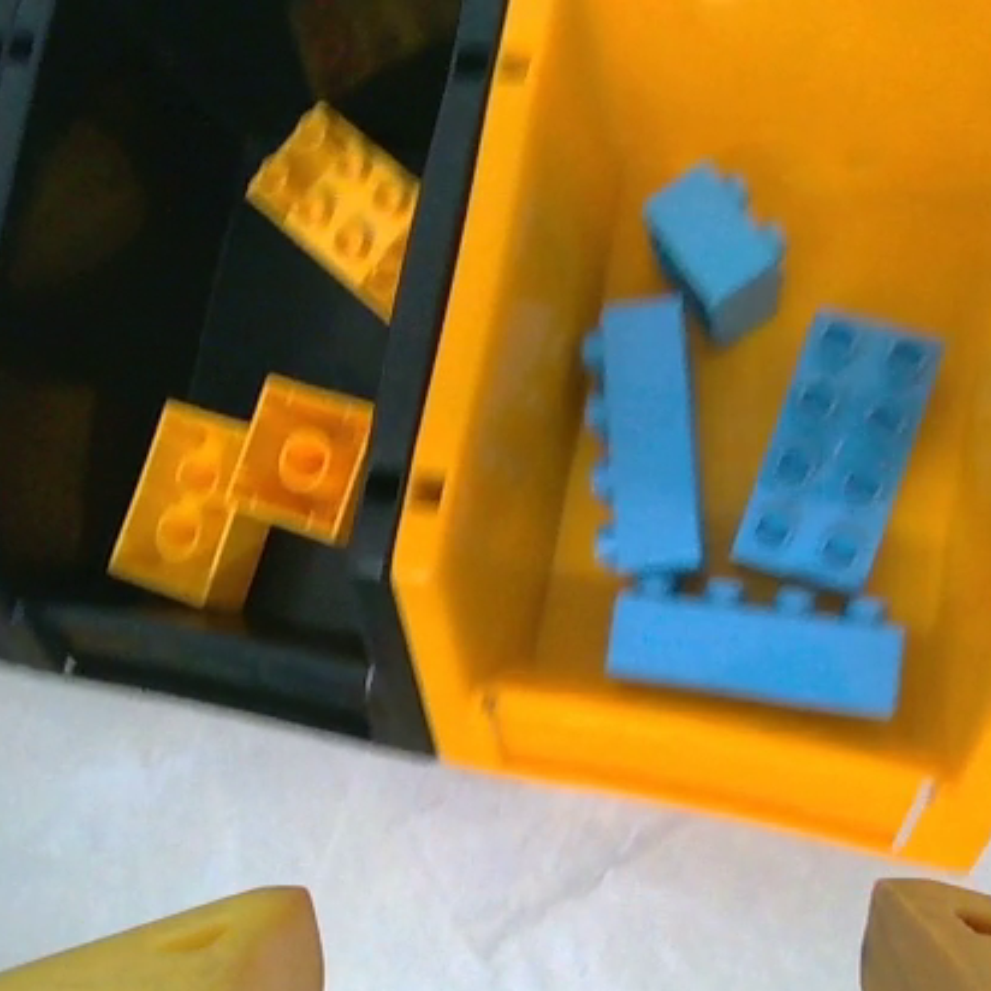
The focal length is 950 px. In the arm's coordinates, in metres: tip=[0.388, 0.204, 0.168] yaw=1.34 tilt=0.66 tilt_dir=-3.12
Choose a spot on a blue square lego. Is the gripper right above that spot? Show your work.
Blue square lego: at (636, 354)
Spot straight below the gripper: (701, 820)
Offset right in the image ≈ -0.008 m
Offset up in the image ≈ 0.109 m
Image right, in the arm's axes = (cos(yaw), sin(yaw)) = (cos(1.34), sin(1.34)) = (0.229, 0.973)
Image up, in the arm's axes = (-sin(yaw), cos(yaw)) = (-0.973, 0.229)
Move = offset right × image right + offset up × image up = -0.008 × (0.229, 0.973) + 0.109 × (-0.973, 0.229) = (-0.108, 0.017) m
Target = tip + move = (0.388, 0.204) + (-0.108, 0.017) = (0.280, 0.221) m
Distance to move = √((-0.108)² + 0.017²) = 0.109 m
Lined up (within 0.02 m)? 0.109 ≥ 0.02, so no
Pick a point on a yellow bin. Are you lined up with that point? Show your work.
Yellow bin: at (939, 150)
Spot straight below the gripper: (701, 820)
Offset right in the image ≈ 0.063 m
Offset up in the image ≈ 0.155 m
Image right, in the arm's axes = (cos(yaw), sin(yaw)) = (cos(1.34), sin(1.34)) = (0.229, 0.973)
Image up, in the arm's axes = (-sin(yaw), cos(yaw)) = (-0.973, 0.229)
Move = offset right × image right + offset up × image up = 0.063 × (0.229, 0.973) + 0.155 × (-0.973, 0.229) = (-0.136, 0.097) m
Target = tip + move = (0.388, 0.204) + (-0.136, 0.097) = (0.252, 0.301) m
Distance to move = √((-0.136)² + 0.097²) = 0.167 m
Lined up (within 0.02 m)? 0.167 ≥ 0.02, so no
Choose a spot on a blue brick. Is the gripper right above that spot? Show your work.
Blue brick: at (816, 515)
Spot straight below the gripper: (701, 820)
Offset right in the image ≈ 0.032 m
Offset up in the image ≈ 0.071 m
Image right, in the arm's axes = (cos(yaw), sin(yaw)) = (cos(1.34), sin(1.34)) = (0.229, 0.973)
Image up, in the arm's axes = (-sin(yaw), cos(yaw)) = (-0.973, 0.229)
Move = offset right × image right + offset up × image up = 0.032 × (0.229, 0.973) + 0.071 × (-0.973, 0.229) = (-0.062, 0.047) m
Target = tip + move = (0.388, 0.204) + (-0.062, 0.047) = (0.326, 0.251) m
Distance to move = √((-0.062)² + 0.047²) = 0.078 m
Lined up (within 0.02 m)? 0.078 ≥ 0.02, so no
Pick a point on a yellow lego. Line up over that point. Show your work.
Yellow lego: at (340, 198)
Spot straight below the gripper: (701, 820)
Offset right in the image ≈ -0.090 m
Offset up in the image ≈ 0.169 m
Image right, in the arm's axes = (cos(yaw), sin(yaw)) = (cos(1.34), sin(1.34)) = (0.229, 0.973)
Image up, in the arm's axes = (-sin(yaw), cos(yaw)) = (-0.973, 0.229)
Move = offset right × image right + offset up × image up = -0.090 × (0.229, 0.973) + 0.169 × (-0.973, 0.229) = (-0.185, -0.049) m
Target = tip + move = (0.388, 0.204) + (-0.185, -0.049) = (0.203, 0.155) m
Distance to move = √((-0.185)² + (-0.049)²) = 0.191 m
Lined up to begin with (within 0.02 m)? 0.191 ≥ 0.02, so no
